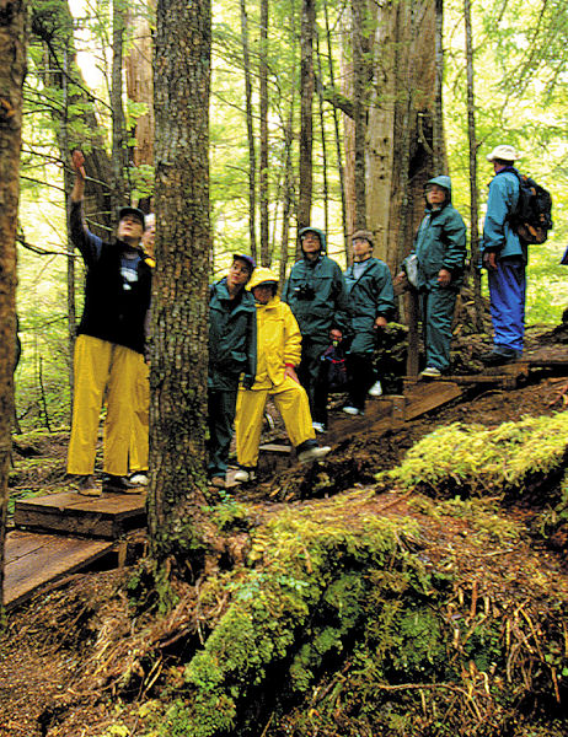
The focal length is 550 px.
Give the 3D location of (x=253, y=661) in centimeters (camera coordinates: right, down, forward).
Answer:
(-15, 142, 269)

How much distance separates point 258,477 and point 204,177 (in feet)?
10.7

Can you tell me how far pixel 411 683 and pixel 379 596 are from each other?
45cm

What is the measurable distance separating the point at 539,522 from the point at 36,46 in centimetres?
776

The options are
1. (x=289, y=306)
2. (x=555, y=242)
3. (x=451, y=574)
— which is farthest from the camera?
(x=555, y=242)

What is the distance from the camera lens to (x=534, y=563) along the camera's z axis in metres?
3.18

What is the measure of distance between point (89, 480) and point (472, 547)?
127 inches

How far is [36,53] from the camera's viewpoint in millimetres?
6848

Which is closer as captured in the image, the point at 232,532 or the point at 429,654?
the point at 429,654

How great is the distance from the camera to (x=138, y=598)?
3.26m

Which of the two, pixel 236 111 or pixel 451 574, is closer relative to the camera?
pixel 451 574

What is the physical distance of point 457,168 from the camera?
12797mm

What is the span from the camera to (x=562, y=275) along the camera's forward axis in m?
13.2

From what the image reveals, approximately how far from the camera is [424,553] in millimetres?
3219

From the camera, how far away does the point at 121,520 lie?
14.3 ft

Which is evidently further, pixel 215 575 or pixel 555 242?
pixel 555 242

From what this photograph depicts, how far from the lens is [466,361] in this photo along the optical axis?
330 inches

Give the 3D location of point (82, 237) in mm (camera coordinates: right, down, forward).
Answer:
(-1719, -1120, 4730)

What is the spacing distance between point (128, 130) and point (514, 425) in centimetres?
759

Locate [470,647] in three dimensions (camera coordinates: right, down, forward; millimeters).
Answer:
(939, 1409, 2787)

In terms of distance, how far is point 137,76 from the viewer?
10430mm

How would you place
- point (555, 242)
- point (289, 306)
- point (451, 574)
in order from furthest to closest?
point (555, 242), point (289, 306), point (451, 574)

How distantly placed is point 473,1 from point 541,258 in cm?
649
